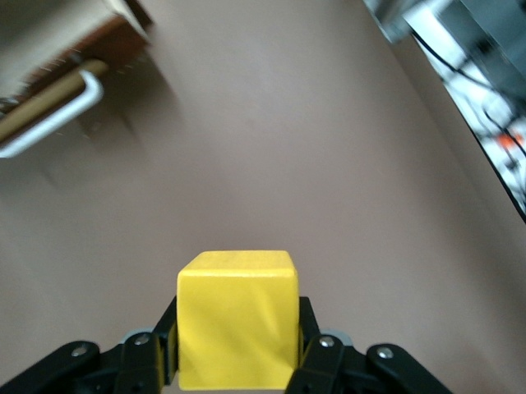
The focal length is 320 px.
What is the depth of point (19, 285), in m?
0.57
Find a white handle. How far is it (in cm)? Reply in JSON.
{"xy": [92, 94], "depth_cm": 39.4}
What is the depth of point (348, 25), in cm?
51.9
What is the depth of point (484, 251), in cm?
52.8
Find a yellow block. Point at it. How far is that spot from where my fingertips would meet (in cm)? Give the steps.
Where the fingertips would meet: pixel (244, 313), depth ≈ 16.4 cm
Yellow block: pixel (238, 297), depth ≈ 12.6 cm
Forward = object depth − fingertip depth = 12.6 − 16.4 = -3.8 cm
Right of the fingertips ≈ 0.0 cm
Down from the fingertips ≈ -2.0 cm
Total distance = √(forward² + right² + down²) = √((-3.8)² + 0.0² + (-2.0)²) = 4.3 cm
